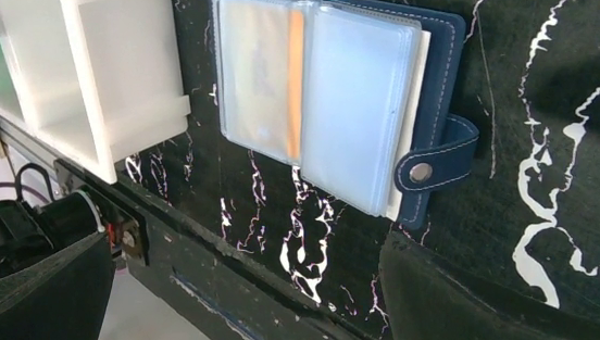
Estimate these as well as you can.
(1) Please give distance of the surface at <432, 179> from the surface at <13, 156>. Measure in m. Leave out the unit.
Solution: 0.741
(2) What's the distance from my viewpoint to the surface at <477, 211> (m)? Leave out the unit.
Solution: 0.232
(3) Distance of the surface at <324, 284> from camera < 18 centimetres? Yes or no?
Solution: No.
